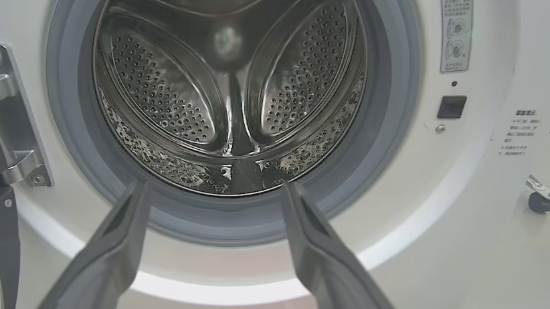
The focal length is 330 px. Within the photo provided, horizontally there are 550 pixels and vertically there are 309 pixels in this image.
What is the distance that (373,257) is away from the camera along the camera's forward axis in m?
0.348

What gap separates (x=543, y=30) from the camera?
0.821ft

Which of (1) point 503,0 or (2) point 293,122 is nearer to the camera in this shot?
(1) point 503,0

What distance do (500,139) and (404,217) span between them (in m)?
0.100

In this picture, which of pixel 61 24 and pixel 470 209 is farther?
pixel 470 209

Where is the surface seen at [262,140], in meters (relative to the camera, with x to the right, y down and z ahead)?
(-0.025, -0.028, 0.654)

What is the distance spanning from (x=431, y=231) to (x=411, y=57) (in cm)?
17.2

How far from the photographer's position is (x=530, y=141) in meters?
0.295

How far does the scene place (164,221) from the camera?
31.3cm

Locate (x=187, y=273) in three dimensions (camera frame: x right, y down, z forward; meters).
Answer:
(-0.089, 0.124, 0.326)

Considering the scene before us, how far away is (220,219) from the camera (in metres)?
0.332

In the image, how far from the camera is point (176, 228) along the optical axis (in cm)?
31.4

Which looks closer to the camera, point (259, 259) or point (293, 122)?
point (259, 259)

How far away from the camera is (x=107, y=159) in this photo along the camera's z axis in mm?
298

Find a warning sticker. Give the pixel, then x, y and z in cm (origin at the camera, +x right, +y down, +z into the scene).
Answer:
(455, 21), at (12.6, -9.4, 24.9)

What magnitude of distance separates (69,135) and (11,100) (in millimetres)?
55

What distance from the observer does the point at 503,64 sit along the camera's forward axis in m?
0.265

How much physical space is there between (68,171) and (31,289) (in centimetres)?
15.6
